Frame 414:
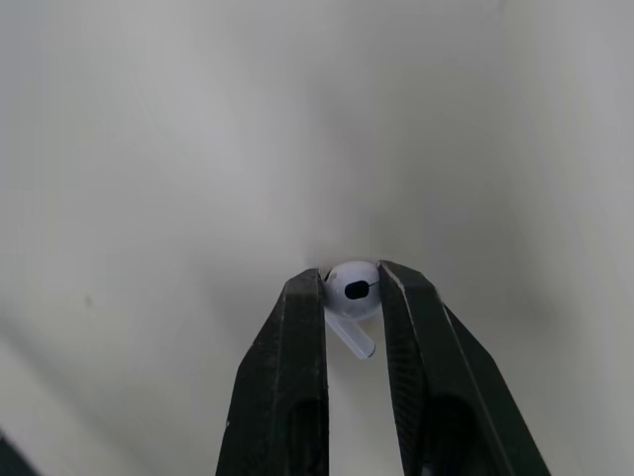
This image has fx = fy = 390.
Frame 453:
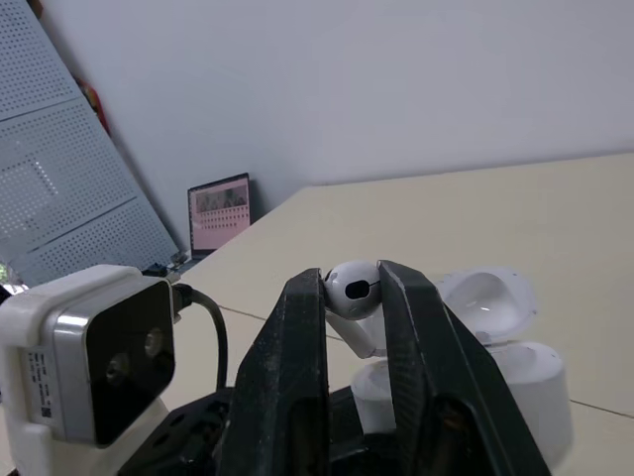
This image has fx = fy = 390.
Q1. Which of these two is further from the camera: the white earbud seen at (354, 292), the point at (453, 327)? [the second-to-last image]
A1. white earbud seen at (354, 292)

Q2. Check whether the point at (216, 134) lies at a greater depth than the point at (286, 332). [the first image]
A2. Yep.

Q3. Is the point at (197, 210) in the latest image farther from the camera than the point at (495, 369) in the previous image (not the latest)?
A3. Yep.

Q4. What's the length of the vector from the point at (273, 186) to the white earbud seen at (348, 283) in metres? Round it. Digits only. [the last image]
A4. 0.88

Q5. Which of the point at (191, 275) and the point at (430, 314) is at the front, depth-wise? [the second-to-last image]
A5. point at (430, 314)

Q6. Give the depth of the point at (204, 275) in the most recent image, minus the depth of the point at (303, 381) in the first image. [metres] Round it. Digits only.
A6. 0.62

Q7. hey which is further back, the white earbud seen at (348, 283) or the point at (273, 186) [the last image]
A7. point at (273, 186)

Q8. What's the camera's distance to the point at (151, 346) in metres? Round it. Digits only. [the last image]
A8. 0.13

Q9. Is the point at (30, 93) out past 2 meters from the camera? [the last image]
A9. Nope.

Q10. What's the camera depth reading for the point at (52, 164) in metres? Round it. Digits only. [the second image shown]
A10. 1.10

